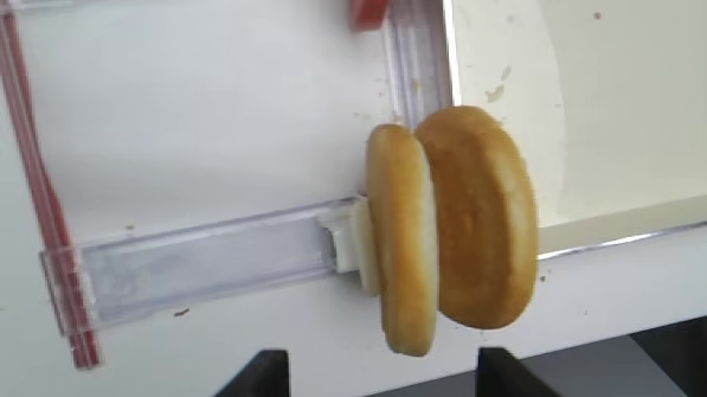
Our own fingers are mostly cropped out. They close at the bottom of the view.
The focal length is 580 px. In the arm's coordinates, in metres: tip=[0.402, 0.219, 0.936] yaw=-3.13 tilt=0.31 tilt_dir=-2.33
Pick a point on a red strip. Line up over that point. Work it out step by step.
Red strip: pixel (51, 219)
Spot straight below the gripper: (304, 262)
Gap right in the picture ≈ -0.110 m
Gap up in the picture ≈ 0.024 m
Picture right, in the arm's axes = (cos(yaw), sin(yaw)) = (cos(-3.13), sin(-3.13)) = (-1.000, -0.012)
Picture up, in the arm's axes = (-sin(yaw), cos(yaw)) = (0.012, -1.000)
Move = gap right × picture right + gap up × picture up = -0.110 × (-1.000, -0.012) + 0.024 × (0.012, -1.000) = (0.110, -0.023) m
New position = tip + move = (0.402, 0.219) + (0.110, -0.023) = (0.512, 0.196) m
Length of the move = √(0.110² + (-0.023)²) = 0.112 m
Lined up before the move (within 0.02 m)? 0.112 ≥ 0.02, so no
